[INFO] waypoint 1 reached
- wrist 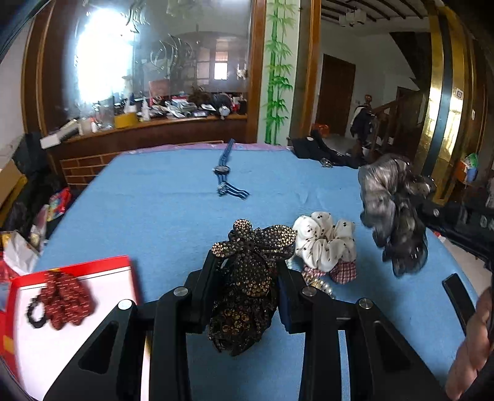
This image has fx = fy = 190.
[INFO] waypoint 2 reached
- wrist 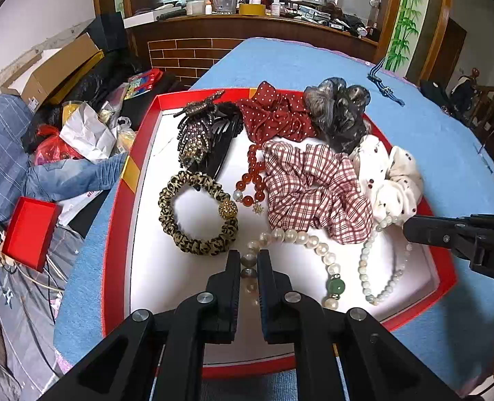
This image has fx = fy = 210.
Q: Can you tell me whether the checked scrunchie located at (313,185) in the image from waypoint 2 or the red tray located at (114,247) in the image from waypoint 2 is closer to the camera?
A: The red tray.
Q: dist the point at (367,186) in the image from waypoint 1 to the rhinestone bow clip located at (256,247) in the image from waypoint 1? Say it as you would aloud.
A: Eleven centimetres.
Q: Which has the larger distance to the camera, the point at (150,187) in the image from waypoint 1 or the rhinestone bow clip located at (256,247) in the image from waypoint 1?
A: The point at (150,187) in the image from waypoint 1.
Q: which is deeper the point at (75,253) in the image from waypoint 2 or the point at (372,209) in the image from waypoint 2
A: The point at (75,253) in the image from waypoint 2.
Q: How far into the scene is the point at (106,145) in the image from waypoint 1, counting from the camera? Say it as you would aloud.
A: Sixty-seven centimetres.
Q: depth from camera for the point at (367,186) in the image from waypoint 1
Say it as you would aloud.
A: Thirteen centimetres.
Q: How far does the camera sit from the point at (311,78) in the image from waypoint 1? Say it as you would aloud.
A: Sixty-six centimetres.
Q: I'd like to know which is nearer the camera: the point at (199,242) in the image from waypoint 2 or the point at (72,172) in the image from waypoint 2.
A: The point at (199,242) in the image from waypoint 2.
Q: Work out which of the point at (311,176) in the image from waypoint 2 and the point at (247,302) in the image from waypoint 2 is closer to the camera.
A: The point at (247,302) in the image from waypoint 2.
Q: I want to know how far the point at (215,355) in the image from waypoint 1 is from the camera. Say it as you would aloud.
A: Fifteen centimetres.
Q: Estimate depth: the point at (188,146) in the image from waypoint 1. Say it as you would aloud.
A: Sixty-three centimetres.
